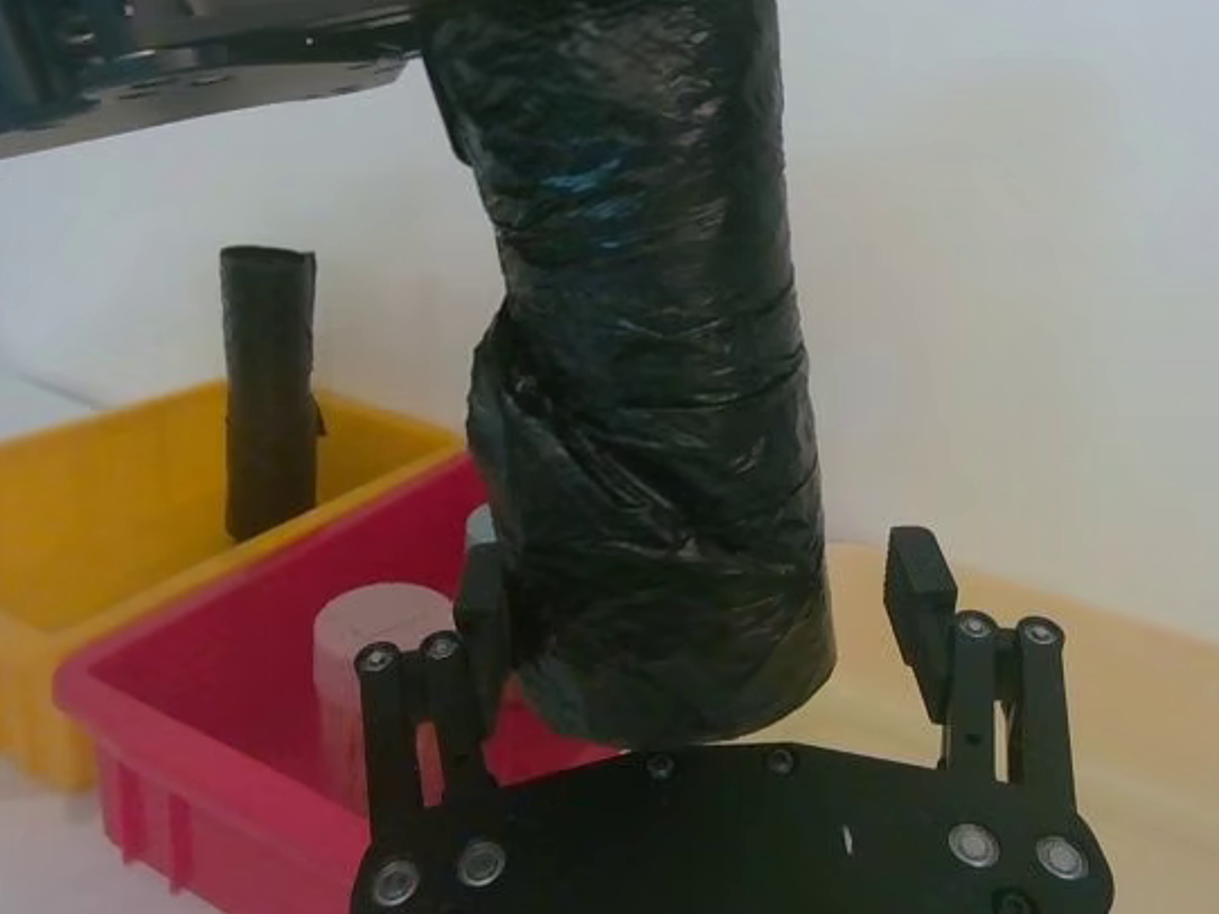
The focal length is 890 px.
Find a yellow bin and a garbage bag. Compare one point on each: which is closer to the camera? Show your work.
Yellow bin: at (84, 525), depth ~ 47.5 cm
Garbage bag: at (645, 442), depth ~ 14.0 cm
Comparison: 14.0 < 47.5
Answer: garbage bag
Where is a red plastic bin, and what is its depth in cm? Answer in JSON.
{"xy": [194, 701], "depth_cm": 33.7}
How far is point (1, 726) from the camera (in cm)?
33.5
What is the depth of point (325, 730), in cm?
30.7
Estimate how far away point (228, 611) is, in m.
0.34
